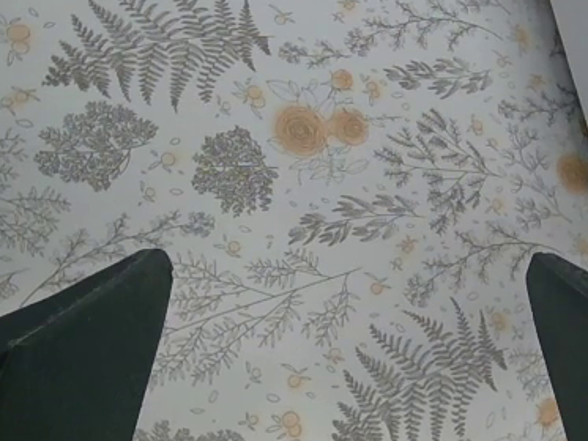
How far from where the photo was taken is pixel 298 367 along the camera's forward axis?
0.414 meters

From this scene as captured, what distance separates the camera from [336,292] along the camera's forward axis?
0.435 meters

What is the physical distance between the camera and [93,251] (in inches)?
15.28

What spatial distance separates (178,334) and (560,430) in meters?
0.303

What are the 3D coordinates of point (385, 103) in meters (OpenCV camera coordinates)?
(0.073, -0.093, 0.483)

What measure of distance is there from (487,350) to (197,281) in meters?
0.226

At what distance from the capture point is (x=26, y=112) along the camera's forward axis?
1.290 ft

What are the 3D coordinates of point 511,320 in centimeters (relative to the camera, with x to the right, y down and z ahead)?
(17.2, 7.9, 47.7)

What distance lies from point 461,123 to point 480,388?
0.212m

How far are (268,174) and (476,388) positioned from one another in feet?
0.724

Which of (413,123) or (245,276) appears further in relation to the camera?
(413,123)

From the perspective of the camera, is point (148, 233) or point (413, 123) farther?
point (413, 123)

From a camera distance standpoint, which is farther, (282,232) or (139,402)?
(282,232)

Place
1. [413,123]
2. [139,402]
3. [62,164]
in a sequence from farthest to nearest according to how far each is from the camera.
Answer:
[413,123], [62,164], [139,402]

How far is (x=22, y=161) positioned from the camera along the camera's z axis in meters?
0.386

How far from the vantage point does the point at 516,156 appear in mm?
516

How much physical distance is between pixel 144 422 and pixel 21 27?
25.8 centimetres

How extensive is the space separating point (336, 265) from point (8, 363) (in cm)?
35.9

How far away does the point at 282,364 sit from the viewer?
0.411m

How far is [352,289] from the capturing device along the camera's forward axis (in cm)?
43.9

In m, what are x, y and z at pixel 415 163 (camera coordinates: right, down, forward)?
(0.096, -0.045, 0.480)

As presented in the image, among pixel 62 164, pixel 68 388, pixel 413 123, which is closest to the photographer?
pixel 68 388

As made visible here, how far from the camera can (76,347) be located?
0.349 ft
